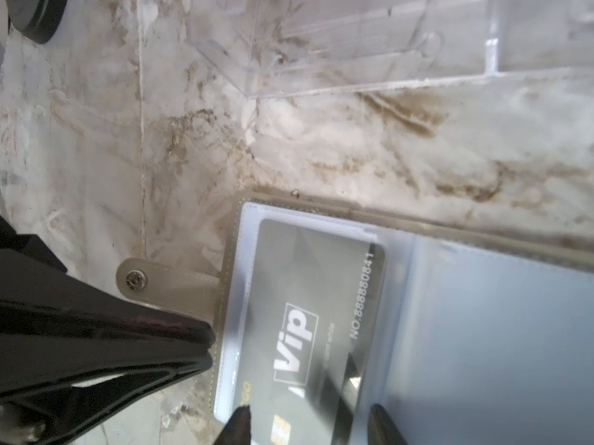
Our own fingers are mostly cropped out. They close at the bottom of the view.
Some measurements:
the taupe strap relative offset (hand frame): 6.6 cm to the left / 1.1 cm up / 5.5 cm forward
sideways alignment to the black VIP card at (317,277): 0.2 cm to the right
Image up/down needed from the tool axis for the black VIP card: up
